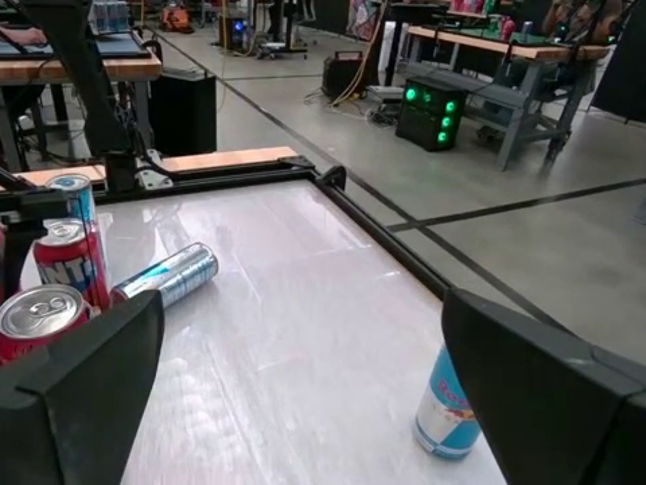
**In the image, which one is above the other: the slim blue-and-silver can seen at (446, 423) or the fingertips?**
The fingertips.

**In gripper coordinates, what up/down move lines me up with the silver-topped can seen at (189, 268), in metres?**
Down: 0.166m.

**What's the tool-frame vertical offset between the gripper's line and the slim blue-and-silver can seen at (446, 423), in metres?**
Down: 0.216m.

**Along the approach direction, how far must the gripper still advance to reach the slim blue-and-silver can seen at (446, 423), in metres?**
0.193m.

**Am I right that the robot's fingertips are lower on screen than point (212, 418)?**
No.

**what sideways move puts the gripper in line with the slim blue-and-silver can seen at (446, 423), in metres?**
Right: 0.143m.

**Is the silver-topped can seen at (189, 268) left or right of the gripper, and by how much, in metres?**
Left: 0.103m.

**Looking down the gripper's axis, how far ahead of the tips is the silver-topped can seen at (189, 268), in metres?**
0.398m.

